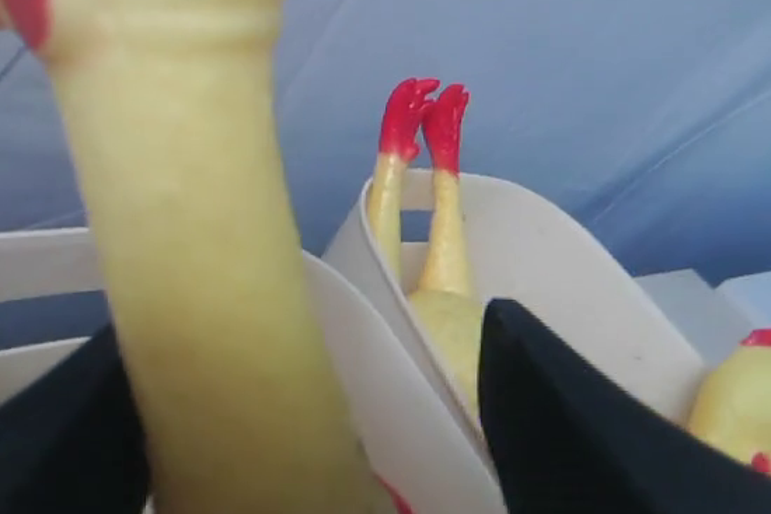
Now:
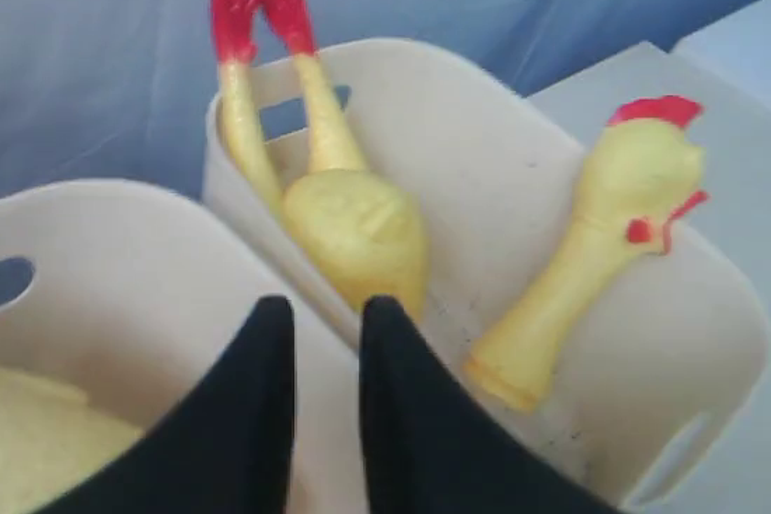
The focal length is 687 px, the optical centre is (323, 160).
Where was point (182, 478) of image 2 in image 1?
on the gripper
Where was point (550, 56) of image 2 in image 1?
hidden
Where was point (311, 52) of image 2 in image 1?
[454, 172]
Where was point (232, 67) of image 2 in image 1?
[391, 160]
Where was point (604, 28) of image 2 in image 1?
[644, 245]
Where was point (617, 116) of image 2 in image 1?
[752, 338]
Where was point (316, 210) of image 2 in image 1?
[438, 332]
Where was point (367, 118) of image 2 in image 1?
[468, 254]
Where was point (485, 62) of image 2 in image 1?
hidden
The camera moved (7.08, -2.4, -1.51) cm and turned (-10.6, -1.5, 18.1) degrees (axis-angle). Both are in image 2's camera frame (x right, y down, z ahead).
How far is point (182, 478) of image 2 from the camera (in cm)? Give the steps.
Same point in image 1: it moves with the camera, so can't triangulate
Depth ≈ 6.5 cm
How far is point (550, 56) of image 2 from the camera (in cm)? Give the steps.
Same point in image 1: hidden, so can't triangulate
Depth ≈ 94.9 cm
